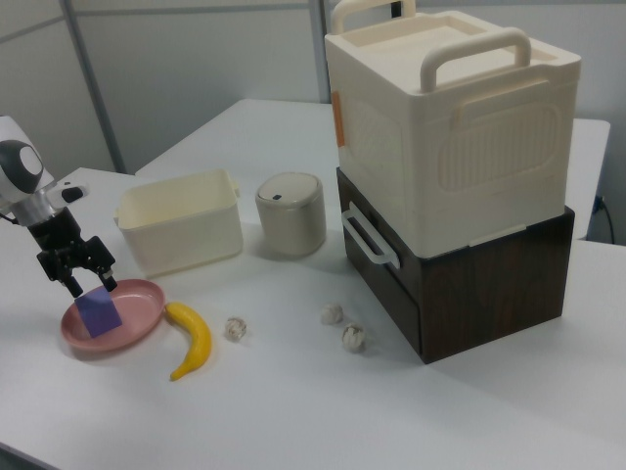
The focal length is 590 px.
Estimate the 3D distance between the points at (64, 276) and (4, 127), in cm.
29.2
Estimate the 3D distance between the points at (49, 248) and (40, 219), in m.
0.052
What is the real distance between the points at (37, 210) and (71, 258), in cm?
10.7
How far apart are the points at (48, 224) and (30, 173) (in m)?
0.126
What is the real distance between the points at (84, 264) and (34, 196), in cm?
14.6
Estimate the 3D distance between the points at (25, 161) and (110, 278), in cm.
26.0
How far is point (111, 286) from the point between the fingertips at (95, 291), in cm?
5.4
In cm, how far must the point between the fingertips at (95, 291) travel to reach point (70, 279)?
5.5
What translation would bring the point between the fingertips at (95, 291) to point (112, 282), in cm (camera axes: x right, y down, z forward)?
4.3, -1.9, -3.0
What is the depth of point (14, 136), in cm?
96.3
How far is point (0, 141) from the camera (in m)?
0.912
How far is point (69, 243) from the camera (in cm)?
104.8
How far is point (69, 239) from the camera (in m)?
1.039
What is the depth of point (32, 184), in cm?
92.9
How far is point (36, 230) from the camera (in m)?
1.020
